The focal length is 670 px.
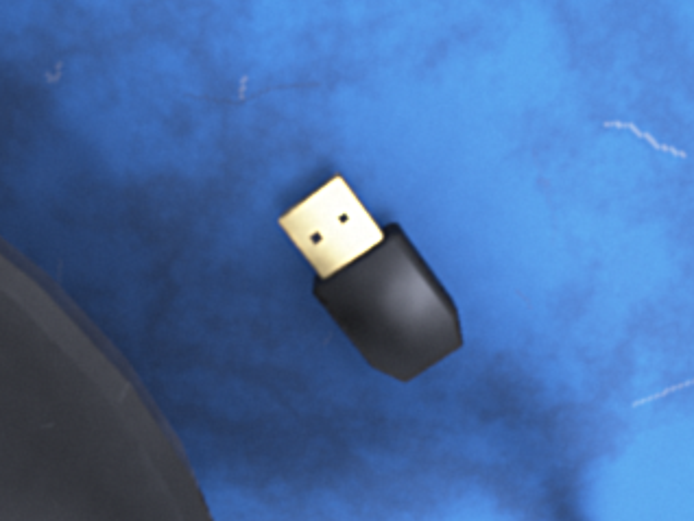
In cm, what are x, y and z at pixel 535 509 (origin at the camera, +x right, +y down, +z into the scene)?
(3.8, 5.0, 13.0)

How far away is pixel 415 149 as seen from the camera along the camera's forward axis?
10.9 cm

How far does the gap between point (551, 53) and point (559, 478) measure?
7.8 centimetres

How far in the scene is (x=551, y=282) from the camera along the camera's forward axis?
0.12 metres

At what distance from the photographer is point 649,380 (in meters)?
0.12

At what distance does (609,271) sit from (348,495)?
0.06 meters

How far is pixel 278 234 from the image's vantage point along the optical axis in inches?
4.42

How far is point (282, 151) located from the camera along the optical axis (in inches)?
4.26

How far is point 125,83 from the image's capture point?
0.10 m

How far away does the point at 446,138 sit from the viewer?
0.355 ft

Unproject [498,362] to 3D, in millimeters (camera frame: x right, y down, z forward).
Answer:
(27, 19, 120)

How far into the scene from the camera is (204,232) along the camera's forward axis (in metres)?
0.11
